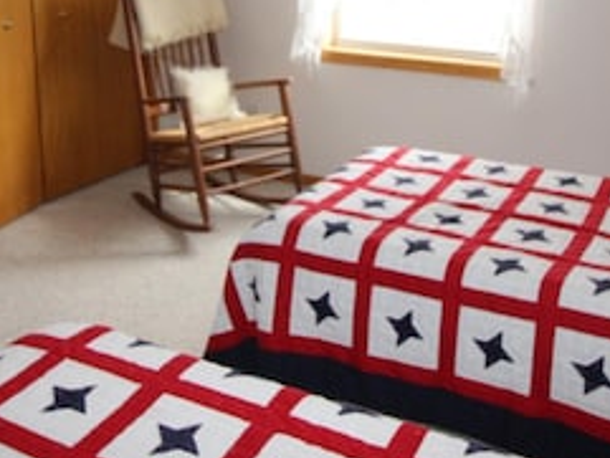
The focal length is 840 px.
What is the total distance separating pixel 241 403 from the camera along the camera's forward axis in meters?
1.73

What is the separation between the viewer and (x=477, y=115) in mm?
4005

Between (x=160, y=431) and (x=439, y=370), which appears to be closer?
(x=160, y=431)

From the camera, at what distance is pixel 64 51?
4.14 meters

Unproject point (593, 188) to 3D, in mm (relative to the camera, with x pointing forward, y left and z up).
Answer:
(2852, -979, 142)

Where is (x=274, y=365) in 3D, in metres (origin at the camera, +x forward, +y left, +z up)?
(2.56, 0.09, -0.39)

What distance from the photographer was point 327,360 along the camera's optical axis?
247 cm

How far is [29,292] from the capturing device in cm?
341

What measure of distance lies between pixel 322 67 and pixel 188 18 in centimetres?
74

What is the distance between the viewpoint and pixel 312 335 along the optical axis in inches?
97.3

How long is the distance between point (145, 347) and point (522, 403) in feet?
3.14

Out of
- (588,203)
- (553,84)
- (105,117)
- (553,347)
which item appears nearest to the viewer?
(553,347)

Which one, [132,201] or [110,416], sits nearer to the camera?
[110,416]

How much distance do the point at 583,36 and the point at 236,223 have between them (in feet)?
5.91

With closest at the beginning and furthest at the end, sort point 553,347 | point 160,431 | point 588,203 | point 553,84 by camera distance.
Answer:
point 160,431 < point 553,347 < point 588,203 < point 553,84

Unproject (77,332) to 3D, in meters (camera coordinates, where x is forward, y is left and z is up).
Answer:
(2.01, 0.52, -0.23)

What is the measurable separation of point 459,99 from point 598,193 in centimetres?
134

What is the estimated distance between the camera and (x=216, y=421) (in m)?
1.67

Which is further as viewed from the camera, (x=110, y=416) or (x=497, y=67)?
(x=497, y=67)

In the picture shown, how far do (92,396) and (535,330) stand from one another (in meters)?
1.09

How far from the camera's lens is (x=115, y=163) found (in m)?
4.66

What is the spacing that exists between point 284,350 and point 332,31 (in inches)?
89.1

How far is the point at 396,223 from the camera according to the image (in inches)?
100.0
